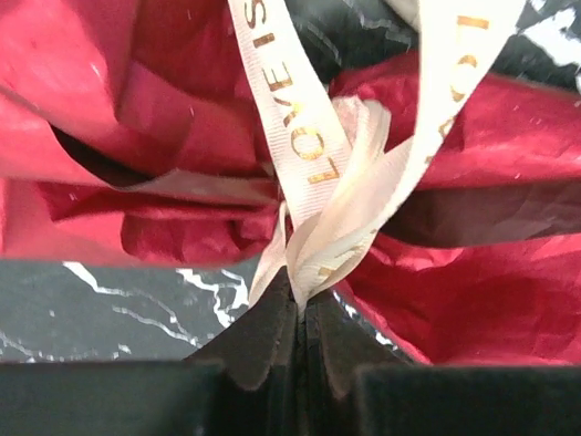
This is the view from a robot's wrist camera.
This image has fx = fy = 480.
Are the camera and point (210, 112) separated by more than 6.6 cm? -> Yes.
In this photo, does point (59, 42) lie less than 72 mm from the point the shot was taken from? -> No.
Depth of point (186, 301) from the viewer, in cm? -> Estimated at 26.0 cm.
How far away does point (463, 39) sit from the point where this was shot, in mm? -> It's about 94 mm away.
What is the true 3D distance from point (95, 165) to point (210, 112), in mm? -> It comes to 32 mm.
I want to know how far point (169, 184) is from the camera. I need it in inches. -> 5.1 in from the camera.
